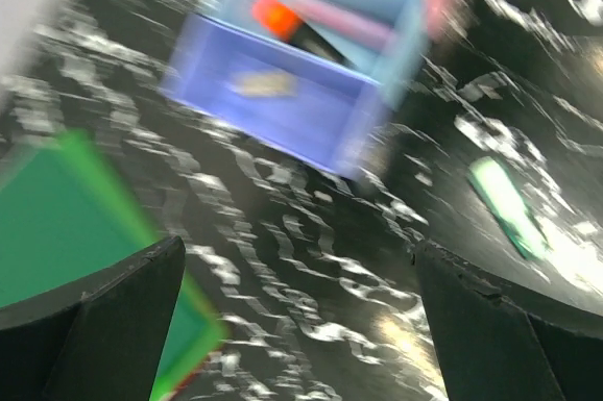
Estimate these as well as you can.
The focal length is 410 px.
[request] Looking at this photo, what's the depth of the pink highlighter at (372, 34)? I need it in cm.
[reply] Approximately 35.3 centimeters.
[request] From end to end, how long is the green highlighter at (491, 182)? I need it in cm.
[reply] Approximately 9.2 centimeters.
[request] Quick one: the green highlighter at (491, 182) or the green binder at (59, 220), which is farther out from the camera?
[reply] The green binder.
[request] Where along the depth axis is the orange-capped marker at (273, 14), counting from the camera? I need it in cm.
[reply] Approximately 39.5 centimeters.
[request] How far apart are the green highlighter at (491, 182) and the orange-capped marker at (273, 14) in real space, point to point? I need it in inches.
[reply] Approximately 10.1 inches.
